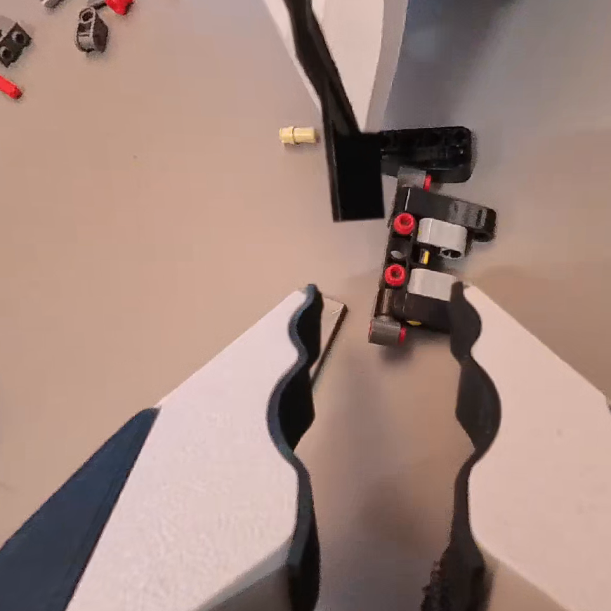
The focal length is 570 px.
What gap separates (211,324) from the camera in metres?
0.186

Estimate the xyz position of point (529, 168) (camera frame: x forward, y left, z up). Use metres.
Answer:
(0.174, -0.073, 0.043)

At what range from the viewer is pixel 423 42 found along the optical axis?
20.1cm

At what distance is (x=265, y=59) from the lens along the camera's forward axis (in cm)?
21.8

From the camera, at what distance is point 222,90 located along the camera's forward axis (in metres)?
0.218

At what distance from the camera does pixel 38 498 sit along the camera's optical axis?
183mm

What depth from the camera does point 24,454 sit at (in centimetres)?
18.9

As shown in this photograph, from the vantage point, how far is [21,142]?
0.773 feet

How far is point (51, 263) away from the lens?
0.696 ft

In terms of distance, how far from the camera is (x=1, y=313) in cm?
21.1
